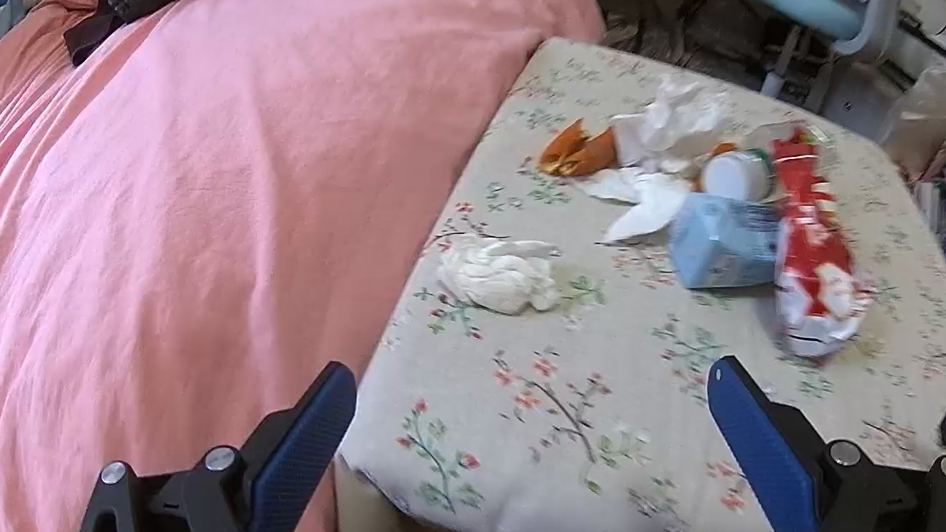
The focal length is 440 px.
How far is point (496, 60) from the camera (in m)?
0.38
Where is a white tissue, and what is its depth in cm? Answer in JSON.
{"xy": [494, 274], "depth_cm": 22.0}
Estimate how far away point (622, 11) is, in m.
1.37
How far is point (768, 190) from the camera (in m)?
0.27
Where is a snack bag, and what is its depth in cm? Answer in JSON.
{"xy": [823, 300], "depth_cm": 20.1}
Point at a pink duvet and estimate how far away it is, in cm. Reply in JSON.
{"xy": [193, 217], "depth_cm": 17.7}
